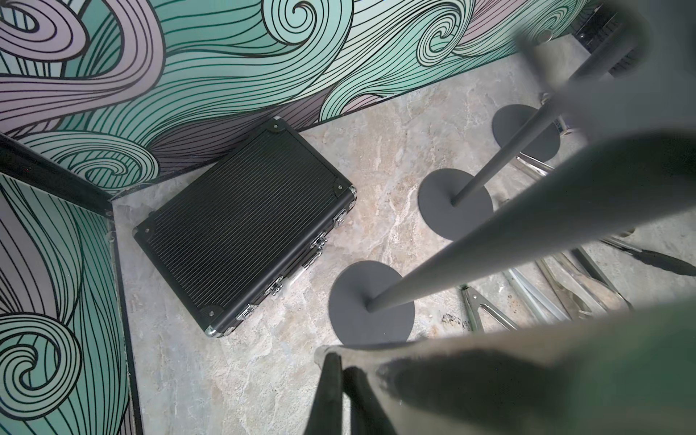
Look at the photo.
<question>Give me the depth of pixel 224,298.
[A] 52.9 centimetres
[B] 78.9 centimetres
[C] 35.4 centimetres
[D] 23.7 centimetres</question>
<answer>[C]</answer>
<question>Verify: pixel 215,115 has smaller depth from the camera than pixel 216,407.
[A] No
[B] Yes</question>
<answer>[A]</answer>
<question>What's the z-distance of pixel 168,140 from the camera?
[A] 24.2 centimetres
[B] 44.0 centimetres</question>
<answer>[B]</answer>
<question>Determine the distance from pixel 415,48 to pixel 224,298.
[A] 30.3 centimetres
[B] 56.1 centimetres
[C] 8.8 centimetres
[D] 16.4 centimetres</question>
<answer>[B]</answer>
<question>Identify whichever of pixel 308,280 and pixel 415,48 lies farther from the camera.
[A] pixel 308,280
[B] pixel 415,48</question>
<answer>[B]</answer>
<question>What's the depth of pixel 207,101 in this frame?
[A] 23.8 centimetres
[B] 7.9 centimetres
[C] 41.2 centimetres
[D] 13.7 centimetres</question>
<answer>[C]</answer>
